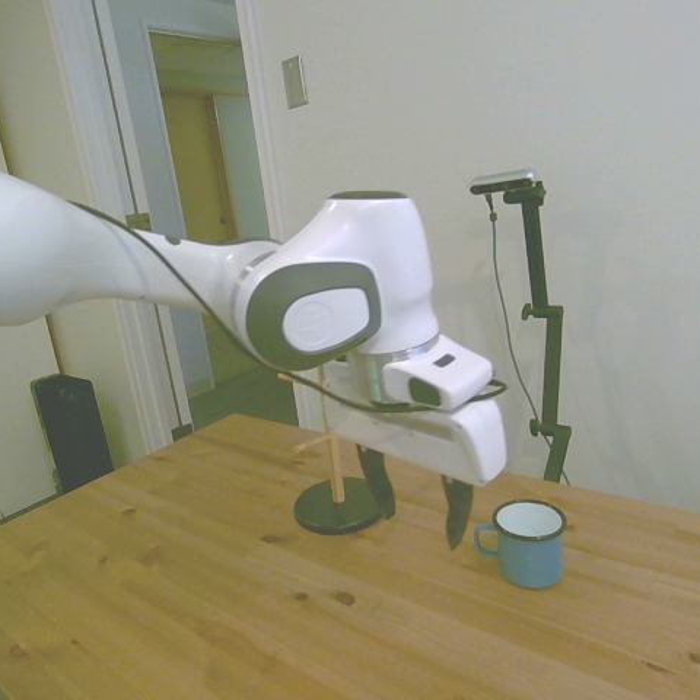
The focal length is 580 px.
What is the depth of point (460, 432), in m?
0.482
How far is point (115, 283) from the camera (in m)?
0.481
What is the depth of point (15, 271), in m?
0.356
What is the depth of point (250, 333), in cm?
43.9
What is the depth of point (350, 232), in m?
0.450
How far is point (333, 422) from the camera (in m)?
0.616
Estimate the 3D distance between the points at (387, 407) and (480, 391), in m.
0.086
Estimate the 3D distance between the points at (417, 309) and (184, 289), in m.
0.208
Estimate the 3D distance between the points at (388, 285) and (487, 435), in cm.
15.0
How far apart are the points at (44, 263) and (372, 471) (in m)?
0.382
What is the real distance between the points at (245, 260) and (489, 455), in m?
0.263
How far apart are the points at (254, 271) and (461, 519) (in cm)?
31.0
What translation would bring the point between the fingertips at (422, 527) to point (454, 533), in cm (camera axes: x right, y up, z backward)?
2.2, 1.0, 5.1
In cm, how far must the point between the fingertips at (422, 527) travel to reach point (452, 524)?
6.2
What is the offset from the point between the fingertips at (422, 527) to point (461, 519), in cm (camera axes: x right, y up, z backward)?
2.9, 2.2, 5.0
